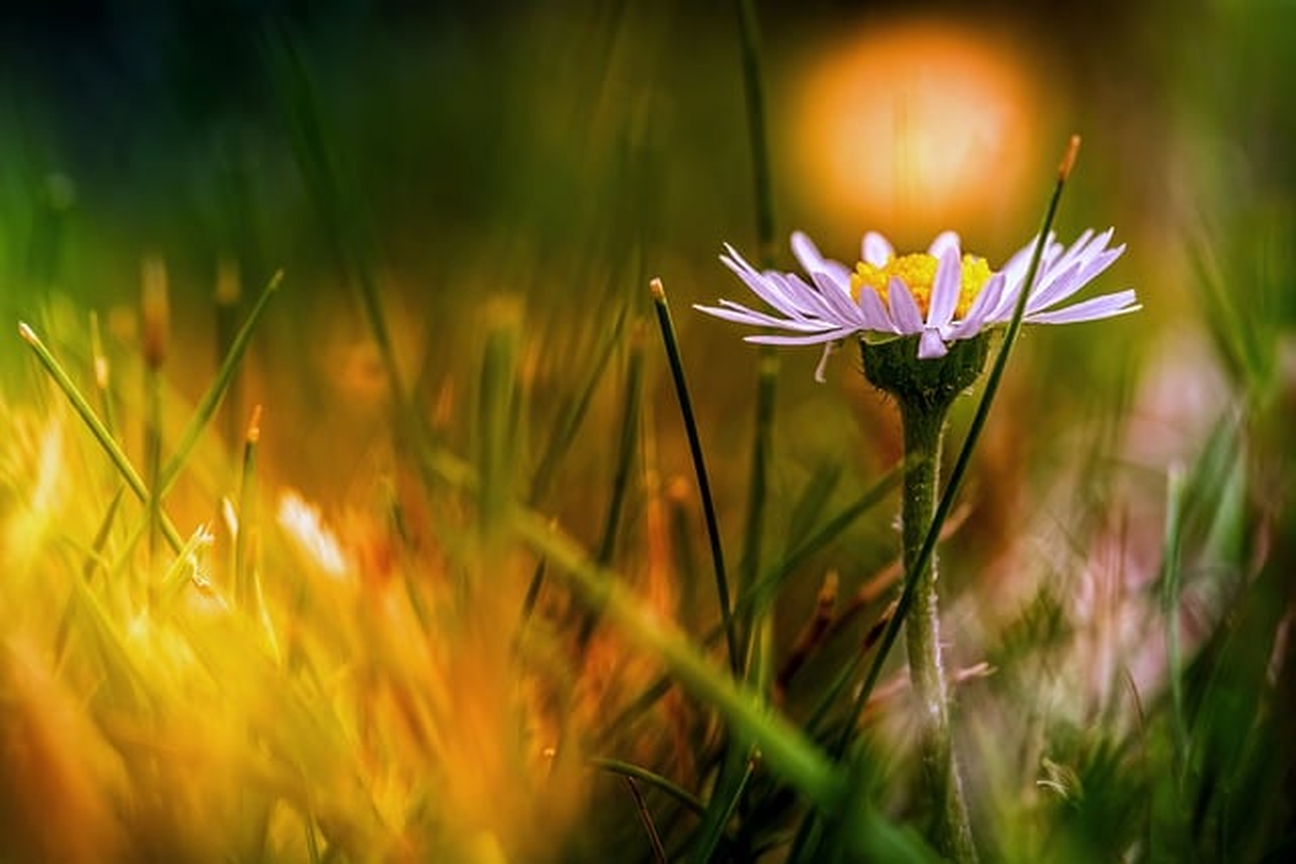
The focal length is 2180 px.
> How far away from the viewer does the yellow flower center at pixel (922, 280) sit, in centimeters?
around 12.2 cm
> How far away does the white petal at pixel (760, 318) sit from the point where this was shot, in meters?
around 0.110 m
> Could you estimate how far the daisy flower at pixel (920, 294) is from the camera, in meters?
around 0.124 m
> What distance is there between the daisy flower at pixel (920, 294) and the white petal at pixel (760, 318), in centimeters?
around 1.7 cm
